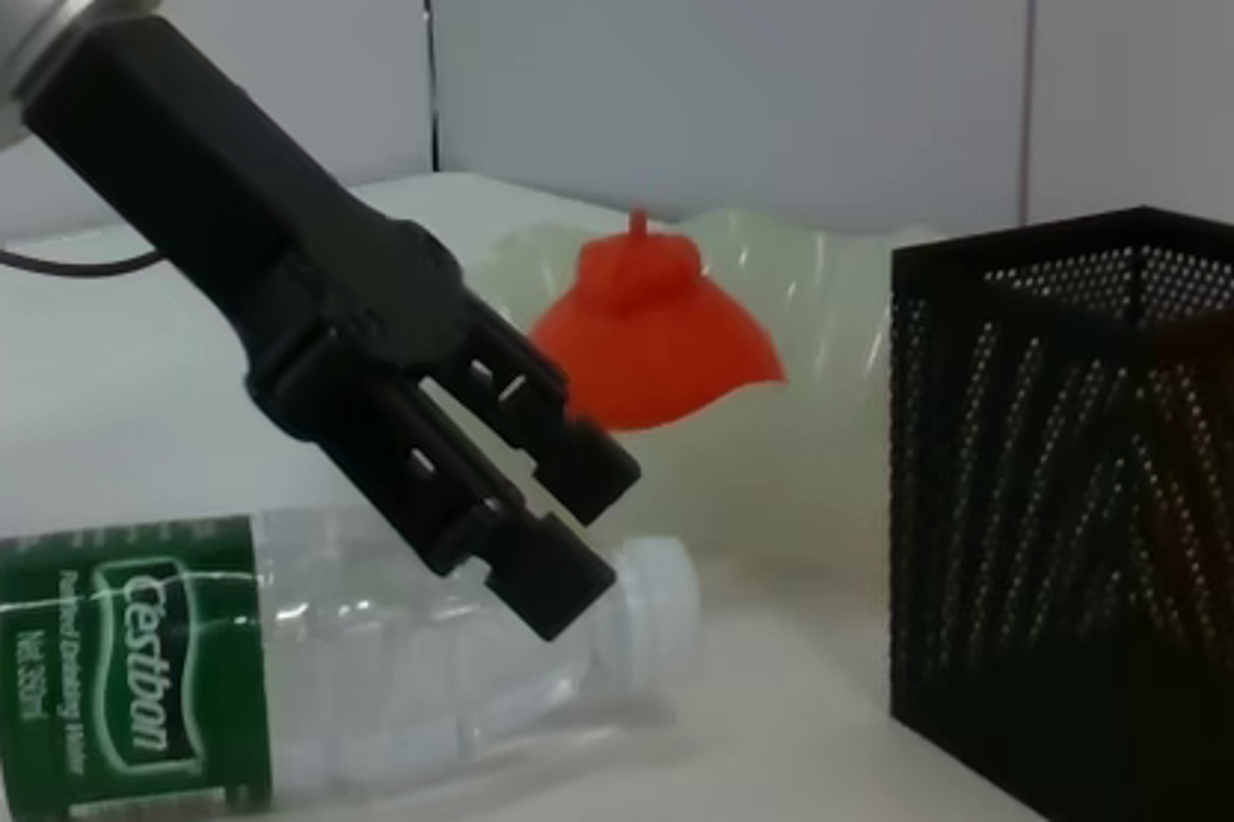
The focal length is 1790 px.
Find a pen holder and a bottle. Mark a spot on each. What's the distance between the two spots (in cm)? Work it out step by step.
Pen holder: pixel (1113, 384), depth ≈ 32.8 cm
Bottle: pixel (84, 681), depth ≈ 36.0 cm
Offset across the image ≈ 20.2 cm
Depth offset = 36.0 - 32.8 = 3.2 cm
Distance = √(offset across the image² + depth offset²) = √(20.2² + 3.2²) = 20.5 cm
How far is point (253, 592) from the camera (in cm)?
37.2
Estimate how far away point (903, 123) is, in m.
0.758
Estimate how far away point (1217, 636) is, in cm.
34.1
